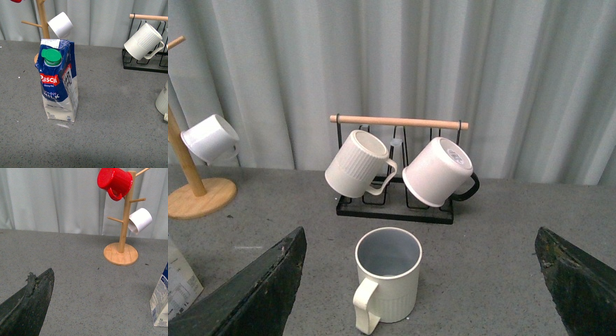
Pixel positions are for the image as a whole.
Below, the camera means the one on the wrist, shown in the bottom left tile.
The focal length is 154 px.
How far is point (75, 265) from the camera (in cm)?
52.8
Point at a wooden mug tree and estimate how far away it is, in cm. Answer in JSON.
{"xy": [124, 220], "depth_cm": 49.9}
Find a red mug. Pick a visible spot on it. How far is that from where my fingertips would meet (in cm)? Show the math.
Where the fingertips would meet: at (116, 278), depth ≈ 10.2 cm
Red mug: at (114, 177), depth ≈ 37.4 cm
Forward = object depth - fingertip depth = 37.4 - 10.2 = 27.2 cm
Right of the fingertips ≈ 1.9 cm
Down from the fingertips ≈ -18.8 cm
Straight-line distance = √(forward² + right² + down²) = √(27.2² + 1.9² + (-18.8)²) = 33.1 cm
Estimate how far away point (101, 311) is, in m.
0.39
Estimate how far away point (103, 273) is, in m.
0.50
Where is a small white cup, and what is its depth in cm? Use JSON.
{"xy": [141, 220], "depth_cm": 50.1}
